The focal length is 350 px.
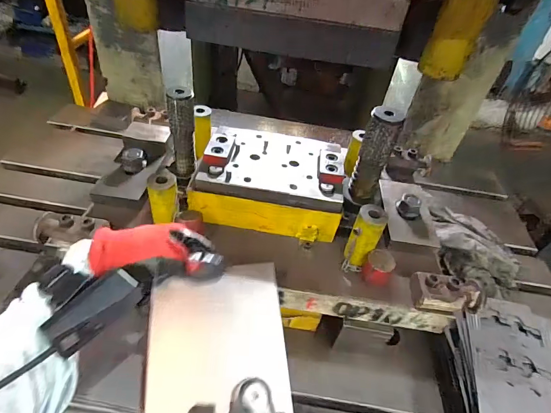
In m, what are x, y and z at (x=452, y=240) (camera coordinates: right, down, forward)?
(0.365, 0.069, 0.718)

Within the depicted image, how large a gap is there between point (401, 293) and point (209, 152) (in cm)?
35.9

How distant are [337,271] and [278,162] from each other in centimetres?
19.4

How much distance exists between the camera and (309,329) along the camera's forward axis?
56.4 centimetres

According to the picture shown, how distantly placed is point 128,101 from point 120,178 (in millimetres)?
498

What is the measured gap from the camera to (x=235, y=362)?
0.311 meters

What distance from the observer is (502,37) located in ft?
2.464

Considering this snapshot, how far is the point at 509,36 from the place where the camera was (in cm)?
73.9

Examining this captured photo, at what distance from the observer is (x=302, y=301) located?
1.649 feet

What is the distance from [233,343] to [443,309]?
12.31 inches

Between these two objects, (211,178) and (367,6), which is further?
(211,178)

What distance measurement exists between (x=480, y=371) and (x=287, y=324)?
28.5 centimetres

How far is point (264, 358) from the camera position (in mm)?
316

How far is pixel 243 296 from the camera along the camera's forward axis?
0.336 metres

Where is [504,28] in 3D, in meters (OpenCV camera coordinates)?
(0.497, -0.388, 0.740)

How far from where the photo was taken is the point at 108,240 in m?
0.320

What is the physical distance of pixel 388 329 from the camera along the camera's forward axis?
0.513m

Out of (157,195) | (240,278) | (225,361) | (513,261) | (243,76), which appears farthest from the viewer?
(243,76)

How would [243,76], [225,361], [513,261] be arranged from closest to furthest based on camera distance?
[225,361]
[513,261]
[243,76]

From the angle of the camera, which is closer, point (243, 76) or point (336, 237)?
point (336, 237)

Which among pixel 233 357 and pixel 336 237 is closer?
pixel 233 357

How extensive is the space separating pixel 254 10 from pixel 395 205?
0.400 m

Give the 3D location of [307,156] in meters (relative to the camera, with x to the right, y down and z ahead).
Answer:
(0.053, -0.085, 0.576)
